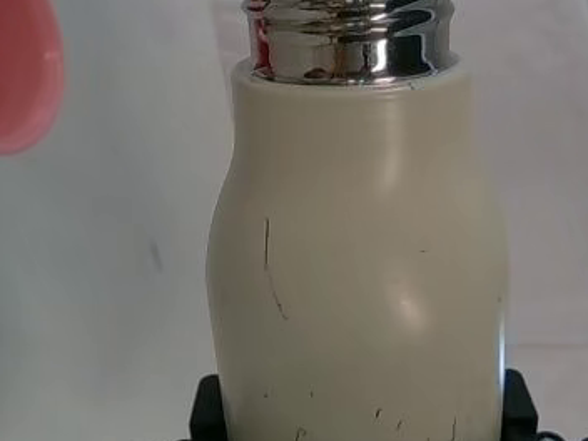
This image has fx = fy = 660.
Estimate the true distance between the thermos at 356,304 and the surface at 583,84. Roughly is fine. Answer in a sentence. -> They're about 0.48 m apart.
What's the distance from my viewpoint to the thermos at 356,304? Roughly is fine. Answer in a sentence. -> I'd estimate 0.12 m.
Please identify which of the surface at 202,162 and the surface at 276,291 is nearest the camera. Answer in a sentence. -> The surface at 276,291 is closest.
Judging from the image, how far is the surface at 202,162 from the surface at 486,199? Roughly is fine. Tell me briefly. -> Roughly 0.36 m.
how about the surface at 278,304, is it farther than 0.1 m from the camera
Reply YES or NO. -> YES
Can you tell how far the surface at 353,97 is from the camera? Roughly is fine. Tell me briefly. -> Approximately 0.11 m.
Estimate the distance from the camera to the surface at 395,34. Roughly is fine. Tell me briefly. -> Approximately 0.11 m.
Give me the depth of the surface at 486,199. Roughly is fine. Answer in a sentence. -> It's about 0.13 m away.
